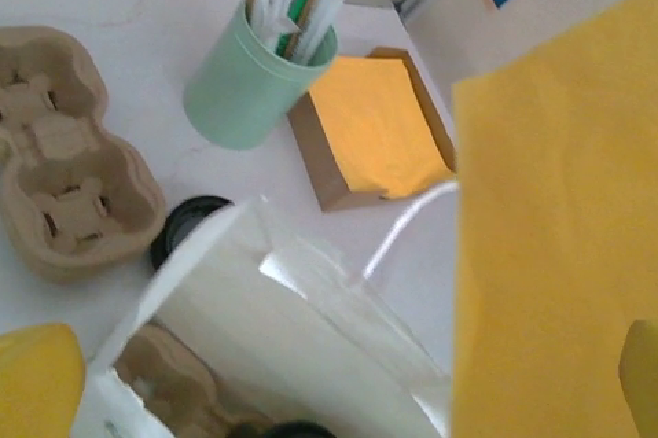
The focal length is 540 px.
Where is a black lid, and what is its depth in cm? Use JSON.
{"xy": [190, 214], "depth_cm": 48.8}
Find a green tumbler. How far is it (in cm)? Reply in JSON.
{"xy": [241, 91], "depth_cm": 52.7}
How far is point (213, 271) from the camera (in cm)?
33.9
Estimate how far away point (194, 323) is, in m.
0.40
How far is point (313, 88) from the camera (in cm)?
65.3
